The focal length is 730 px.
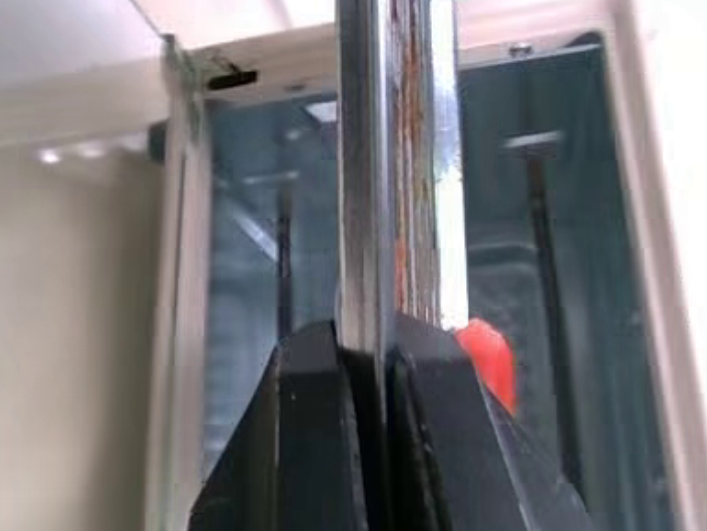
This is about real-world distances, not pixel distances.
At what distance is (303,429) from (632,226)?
18.7cm

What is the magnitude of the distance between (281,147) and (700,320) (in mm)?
166

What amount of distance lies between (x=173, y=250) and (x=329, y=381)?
19.3 cm

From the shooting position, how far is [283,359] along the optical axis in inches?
2.97

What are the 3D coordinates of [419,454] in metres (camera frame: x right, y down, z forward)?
(0.006, 0.017, 0.064)

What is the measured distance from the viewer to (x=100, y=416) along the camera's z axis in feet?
0.836

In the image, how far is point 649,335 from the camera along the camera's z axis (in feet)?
0.714

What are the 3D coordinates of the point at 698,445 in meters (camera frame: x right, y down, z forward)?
(0.092, 0.048, 0.196)

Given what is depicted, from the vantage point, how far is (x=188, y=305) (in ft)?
0.826

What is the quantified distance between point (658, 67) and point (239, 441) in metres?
0.209

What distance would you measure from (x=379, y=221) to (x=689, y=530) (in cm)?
16.5

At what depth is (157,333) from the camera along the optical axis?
24.7 cm

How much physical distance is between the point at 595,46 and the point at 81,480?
226 millimetres

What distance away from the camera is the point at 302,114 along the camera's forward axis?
0.906ft

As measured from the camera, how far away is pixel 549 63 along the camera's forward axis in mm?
257

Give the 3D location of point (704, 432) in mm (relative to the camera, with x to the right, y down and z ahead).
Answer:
(92, 44, 195)

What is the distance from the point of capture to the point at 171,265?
252 millimetres

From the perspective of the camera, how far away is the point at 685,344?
203 millimetres
